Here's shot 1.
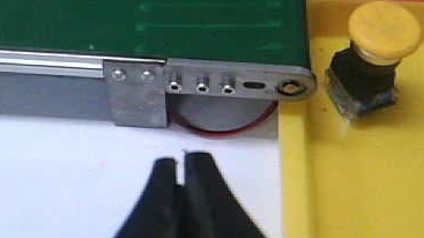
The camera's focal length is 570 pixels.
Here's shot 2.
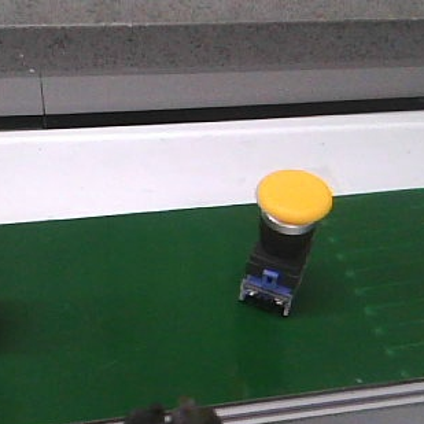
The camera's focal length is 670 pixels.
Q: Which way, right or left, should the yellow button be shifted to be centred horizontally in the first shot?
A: left
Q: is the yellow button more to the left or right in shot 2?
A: right
